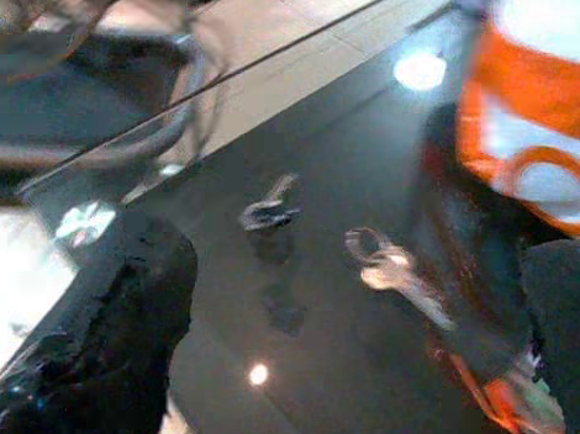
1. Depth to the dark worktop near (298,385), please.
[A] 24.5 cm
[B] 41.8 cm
A
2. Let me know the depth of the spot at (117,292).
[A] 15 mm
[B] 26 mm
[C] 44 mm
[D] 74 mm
D
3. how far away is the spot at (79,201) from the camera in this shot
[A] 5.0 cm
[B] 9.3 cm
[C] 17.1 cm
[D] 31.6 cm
D
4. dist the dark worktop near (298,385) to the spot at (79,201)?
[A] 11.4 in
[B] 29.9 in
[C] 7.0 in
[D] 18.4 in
C
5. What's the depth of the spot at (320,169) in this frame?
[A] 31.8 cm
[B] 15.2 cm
A
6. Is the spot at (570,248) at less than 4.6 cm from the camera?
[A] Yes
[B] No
B
